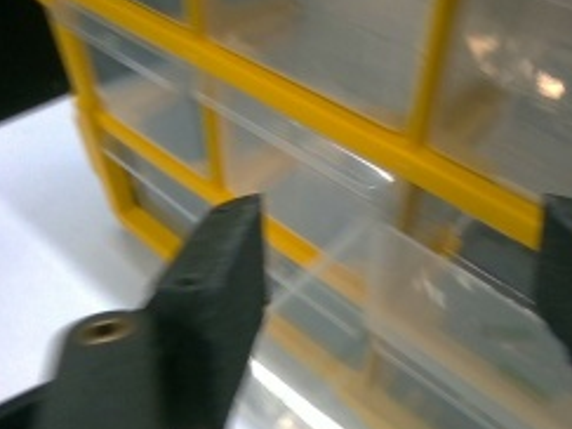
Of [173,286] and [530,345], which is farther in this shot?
[530,345]

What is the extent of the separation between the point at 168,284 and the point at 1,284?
401 mm

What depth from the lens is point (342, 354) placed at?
0.311m

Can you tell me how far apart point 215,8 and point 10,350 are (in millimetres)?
286

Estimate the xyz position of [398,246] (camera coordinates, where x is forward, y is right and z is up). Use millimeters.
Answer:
(190, 43, -12)

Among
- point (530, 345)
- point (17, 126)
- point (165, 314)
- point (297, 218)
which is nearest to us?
point (165, 314)

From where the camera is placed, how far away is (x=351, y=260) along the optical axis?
19.2cm

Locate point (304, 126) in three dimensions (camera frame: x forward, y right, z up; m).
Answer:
(0.217, 0.008, 0.037)

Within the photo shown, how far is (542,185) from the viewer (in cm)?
15.7

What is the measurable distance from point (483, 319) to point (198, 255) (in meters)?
0.142

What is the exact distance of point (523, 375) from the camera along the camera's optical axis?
0.642 feet

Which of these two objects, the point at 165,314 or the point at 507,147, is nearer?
the point at 165,314

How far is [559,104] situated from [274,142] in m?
0.127

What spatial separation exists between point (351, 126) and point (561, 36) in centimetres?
8.6

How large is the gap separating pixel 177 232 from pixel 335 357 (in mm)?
167

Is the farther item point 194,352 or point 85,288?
point 85,288

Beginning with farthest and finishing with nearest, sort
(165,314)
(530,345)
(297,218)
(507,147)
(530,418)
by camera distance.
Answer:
(297,218) → (530,418) → (530,345) → (507,147) → (165,314)

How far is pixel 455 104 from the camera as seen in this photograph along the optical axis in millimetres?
165

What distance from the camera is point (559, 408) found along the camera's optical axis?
195mm

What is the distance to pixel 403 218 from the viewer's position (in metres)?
0.213

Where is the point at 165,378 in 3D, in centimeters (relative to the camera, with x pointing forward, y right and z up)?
(7.4, -1.6, -2.2)

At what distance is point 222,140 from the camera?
0.282 metres

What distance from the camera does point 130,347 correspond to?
6.7cm
